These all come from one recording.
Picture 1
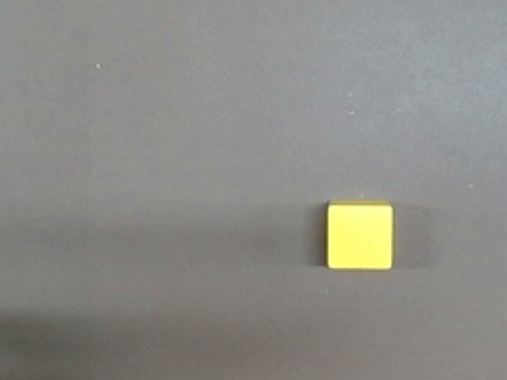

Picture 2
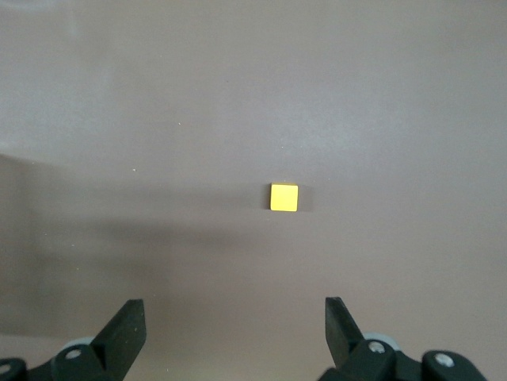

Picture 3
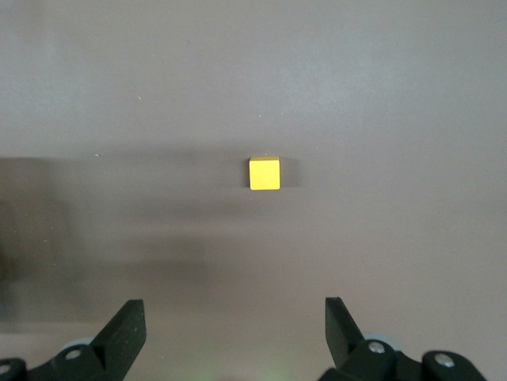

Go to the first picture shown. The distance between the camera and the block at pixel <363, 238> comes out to 570 mm.
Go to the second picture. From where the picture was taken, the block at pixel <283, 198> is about 588 mm away.
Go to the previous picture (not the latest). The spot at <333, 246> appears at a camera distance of 638 mm.
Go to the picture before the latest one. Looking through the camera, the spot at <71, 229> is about 661 mm away.
